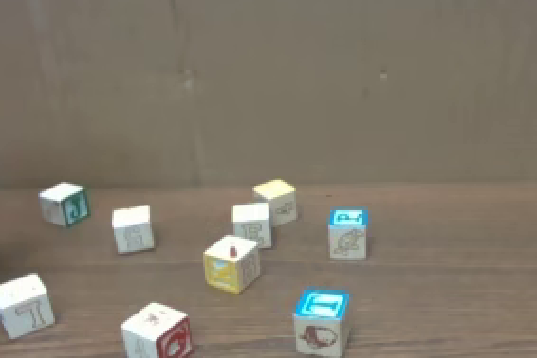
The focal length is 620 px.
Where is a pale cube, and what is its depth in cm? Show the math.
Pixel: (19, 296)
Edge pixels: (15, 279), (32, 329)
Size in the image = sqrt((32 - 15)^2 + (329 - 279)^2) = 53 px
Physical size ≈ 3.7 cm
Depth = focal length * physical size / size in the image = 620 * 3.7 / 53 = 43.3 cm
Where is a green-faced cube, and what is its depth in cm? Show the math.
Pixel: (63, 199)
Edge pixels: (43, 215), (86, 194)
Size in the image = sqrt((86 - 43)^2 + (215 - 194)^2) = 48 px
Physical size ≈ 4.3 cm
Depth = focal length * physical size / size in the image = 620 * 4.3 / 48 = 55.5 cm
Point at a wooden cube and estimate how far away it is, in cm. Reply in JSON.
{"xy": [156, 330], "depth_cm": 37.9}
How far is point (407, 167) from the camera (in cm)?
63.1
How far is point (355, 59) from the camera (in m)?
0.589
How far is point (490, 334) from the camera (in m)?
0.405
